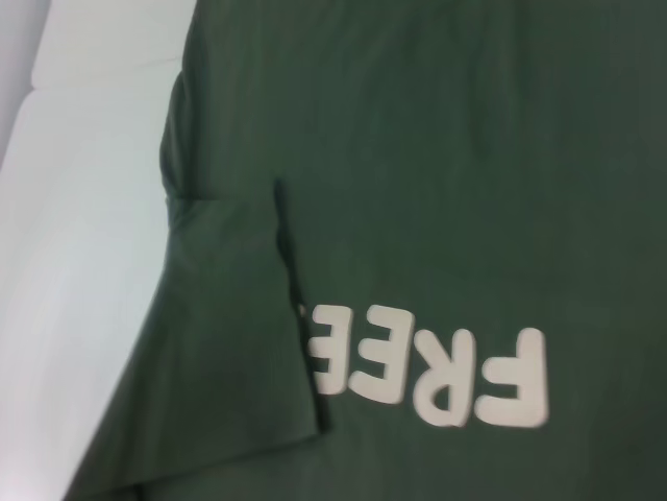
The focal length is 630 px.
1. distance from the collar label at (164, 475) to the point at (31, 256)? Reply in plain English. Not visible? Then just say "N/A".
N/A
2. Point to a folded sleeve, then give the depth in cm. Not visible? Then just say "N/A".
(235, 312), 44.4 cm
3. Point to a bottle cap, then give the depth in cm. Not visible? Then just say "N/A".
N/A
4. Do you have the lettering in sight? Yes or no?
yes
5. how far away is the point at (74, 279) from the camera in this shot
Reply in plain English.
Roughly 59.4 cm from the viewpoint.
